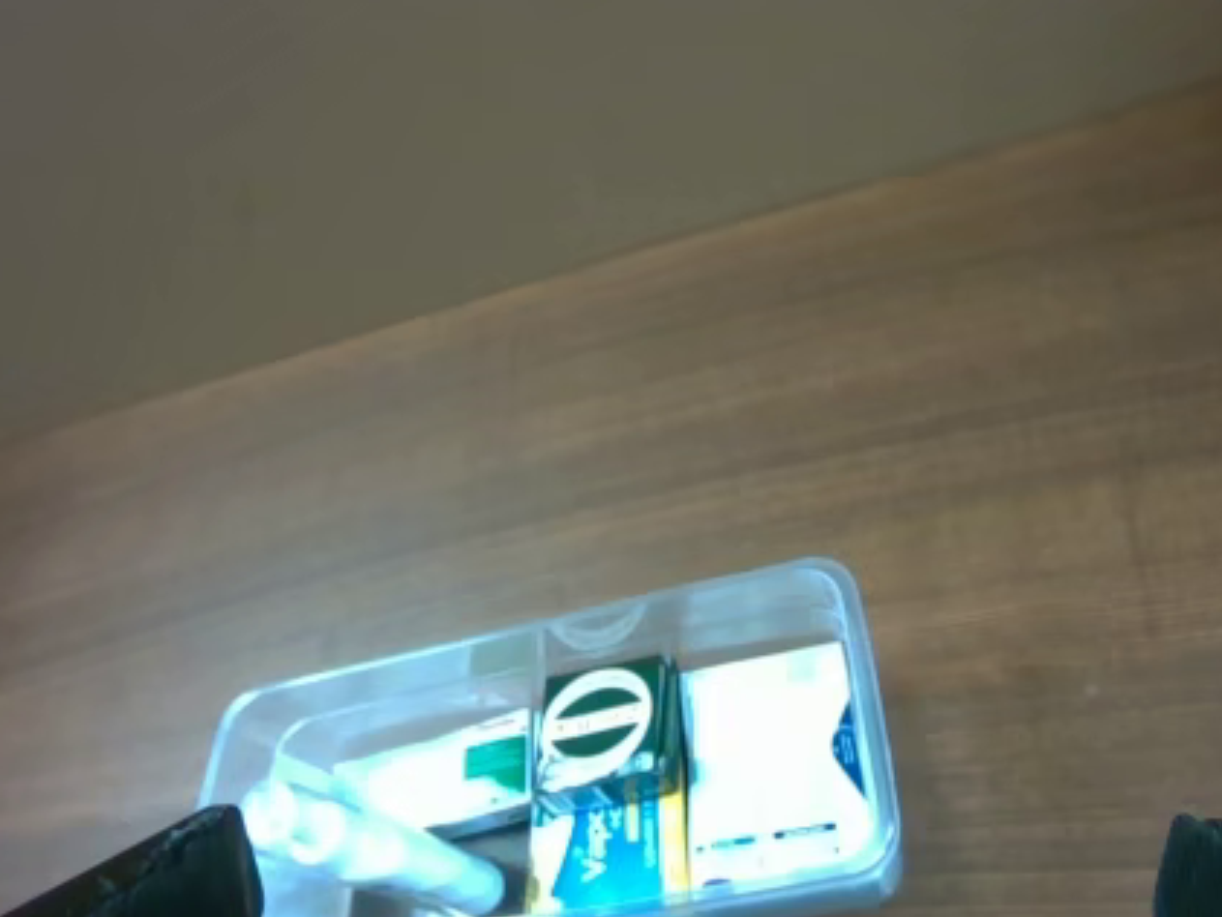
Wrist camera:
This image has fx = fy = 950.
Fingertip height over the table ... 34.4 cm
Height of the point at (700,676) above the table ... 4.8 cm
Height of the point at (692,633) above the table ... 6.4 cm
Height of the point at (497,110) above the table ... 13.5 cm
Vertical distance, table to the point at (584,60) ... 14.8 cm
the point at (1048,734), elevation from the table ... 0.0 cm
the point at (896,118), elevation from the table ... 4.2 cm
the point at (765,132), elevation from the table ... 6.1 cm
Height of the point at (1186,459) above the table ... 0.0 cm
